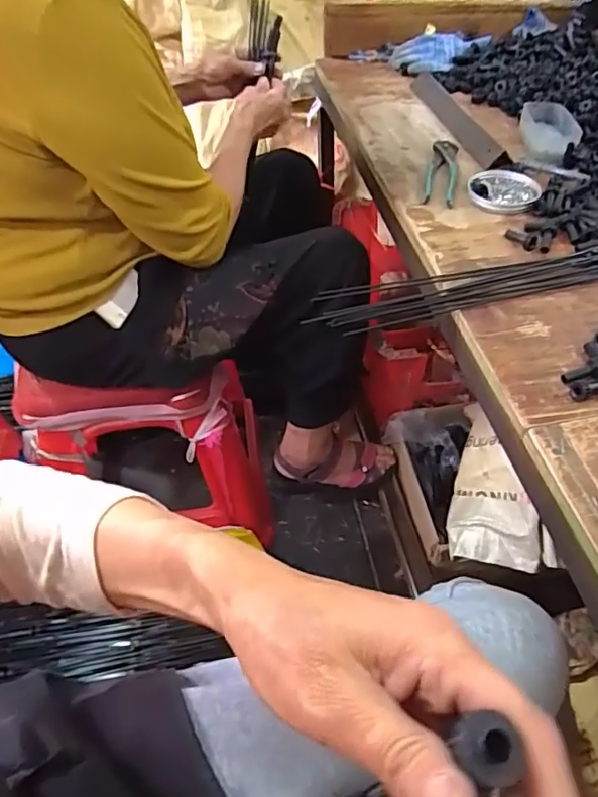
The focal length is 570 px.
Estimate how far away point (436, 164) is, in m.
0.752
